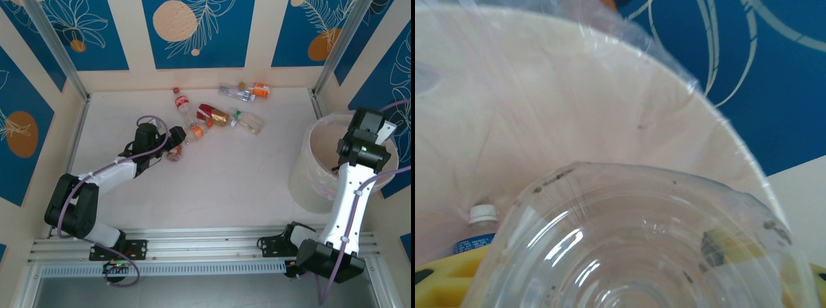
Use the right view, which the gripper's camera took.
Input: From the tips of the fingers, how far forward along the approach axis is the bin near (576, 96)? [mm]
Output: 103 millimetres
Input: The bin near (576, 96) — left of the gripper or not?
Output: Yes
